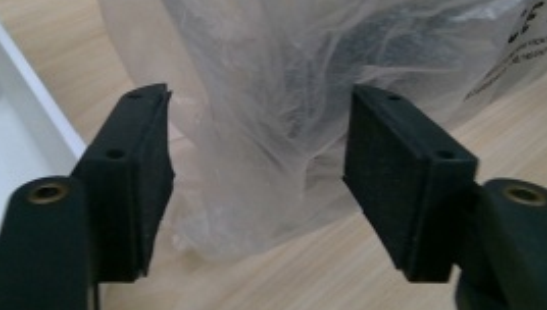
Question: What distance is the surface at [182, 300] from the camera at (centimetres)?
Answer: The depth is 19.8 cm.

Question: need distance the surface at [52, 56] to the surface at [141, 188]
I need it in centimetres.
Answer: Just about 23.5 cm.

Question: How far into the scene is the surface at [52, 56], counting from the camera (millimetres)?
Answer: That's 269 mm.

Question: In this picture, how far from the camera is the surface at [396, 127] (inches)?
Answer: It's 3.6 in away.

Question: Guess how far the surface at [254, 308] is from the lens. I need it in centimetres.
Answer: Estimated at 20.1 cm.

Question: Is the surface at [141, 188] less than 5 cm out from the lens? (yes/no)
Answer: no

